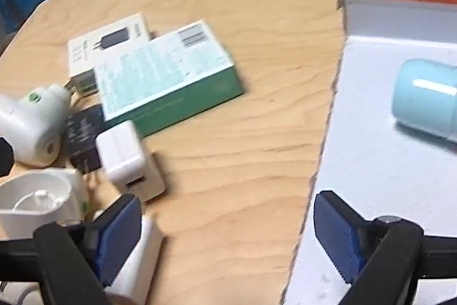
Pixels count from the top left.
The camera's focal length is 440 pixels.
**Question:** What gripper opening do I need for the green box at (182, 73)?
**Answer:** Measured across, the green box at (182, 73) comes to 99 millimeters.

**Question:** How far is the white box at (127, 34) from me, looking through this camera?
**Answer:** Along the camera's viewing axis, the white box at (127, 34) is 374 millimeters out.

